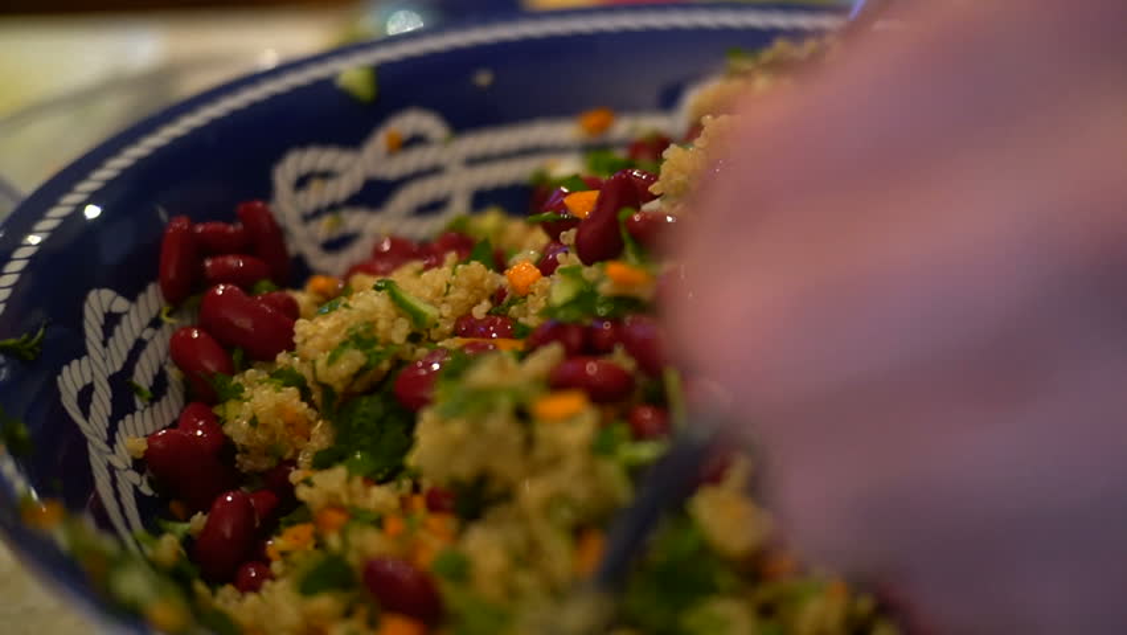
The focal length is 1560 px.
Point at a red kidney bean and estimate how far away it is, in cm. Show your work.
Location: (606, 220)
Endpoints: (586, 263), (628, 171)
Size in the image = √((628 − 586)² + (263 − 171)²) = 101 px
True size ≈ 1.6 cm
Depth = focal length × true size ÷ size in the image = 1560 × 1.6 ÷ 101 = 24.7 cm
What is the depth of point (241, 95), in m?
0.308
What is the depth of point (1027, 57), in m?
0.216
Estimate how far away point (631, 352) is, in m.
0.225
